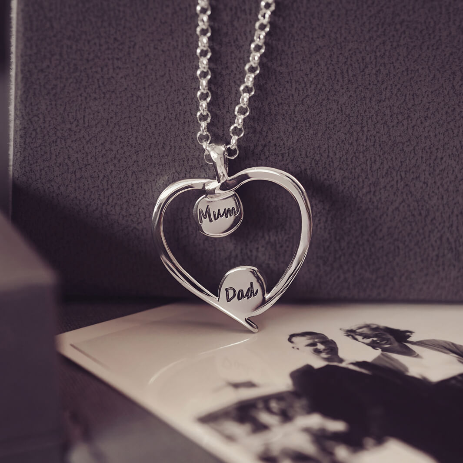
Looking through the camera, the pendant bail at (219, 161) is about 11.4 centimetres away.
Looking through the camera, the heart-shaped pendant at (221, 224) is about 11.5 centimetres away.
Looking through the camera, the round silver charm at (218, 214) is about 11.5 centimetres away.
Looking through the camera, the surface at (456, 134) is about 11.9 centimetres away.
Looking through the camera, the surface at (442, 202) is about 12.1 centimetres away.
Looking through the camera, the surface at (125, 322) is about 11.6 centimetres away.
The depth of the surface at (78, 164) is 11.7 centimetres.
